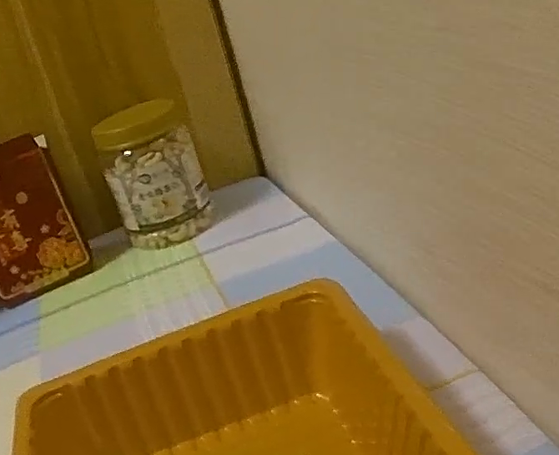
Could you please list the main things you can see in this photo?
Plastic tray, lidded jar, red package, checked tablecloth
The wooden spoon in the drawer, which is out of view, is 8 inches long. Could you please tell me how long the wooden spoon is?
The wooden spoon is 8 inches long.
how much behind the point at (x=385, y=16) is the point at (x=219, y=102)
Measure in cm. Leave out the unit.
37
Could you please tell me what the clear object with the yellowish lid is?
It is a plastic jar with a label, filled with pale, curved pieces that look like nuts.
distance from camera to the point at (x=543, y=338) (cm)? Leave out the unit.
30
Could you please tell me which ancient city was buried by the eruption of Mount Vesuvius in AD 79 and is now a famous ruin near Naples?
The city was Pompeii.
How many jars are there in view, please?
There is one jar in view.
